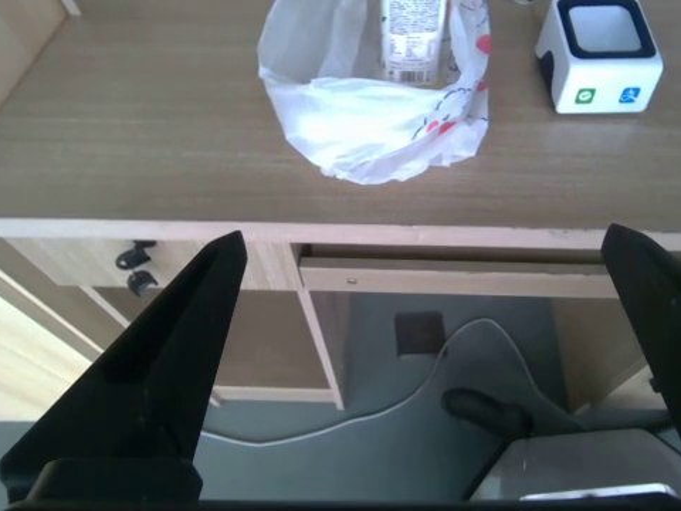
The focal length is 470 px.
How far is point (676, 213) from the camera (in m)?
0.419
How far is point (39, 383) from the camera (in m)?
0.773
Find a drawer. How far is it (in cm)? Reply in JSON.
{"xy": [74, 261], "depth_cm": 49.5}
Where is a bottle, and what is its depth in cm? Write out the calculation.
Position in the image: (405, 54)
Edges: (382, 44), (441, 44)
Size in the image = 441 - 382 = 59 px
Actual size ≈ 5.8 cm
Depth = focal length · actual size / size in the image = 470 · 5.8 / 59 = 46.2 cm
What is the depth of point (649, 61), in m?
0.449
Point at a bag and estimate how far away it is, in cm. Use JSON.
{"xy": [373, 128], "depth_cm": 38.7}
